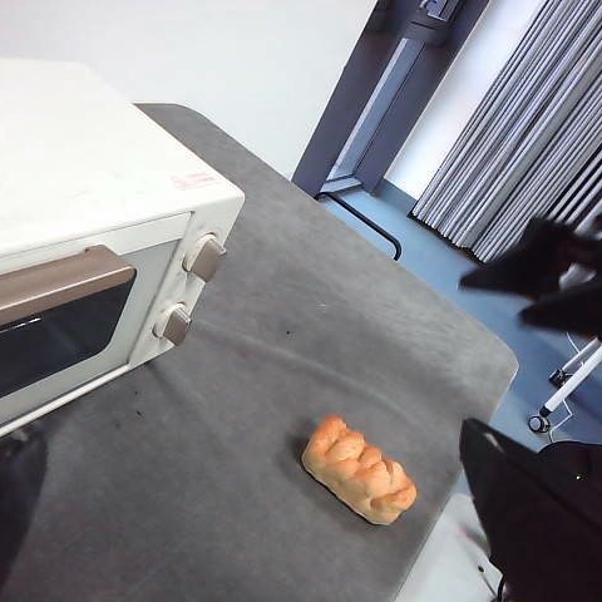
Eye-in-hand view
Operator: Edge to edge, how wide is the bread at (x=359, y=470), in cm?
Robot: 5.8 centimeters
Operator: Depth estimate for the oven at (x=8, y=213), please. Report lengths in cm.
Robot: 29.9 centimeters
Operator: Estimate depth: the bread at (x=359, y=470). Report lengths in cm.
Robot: 51.0 centimeters
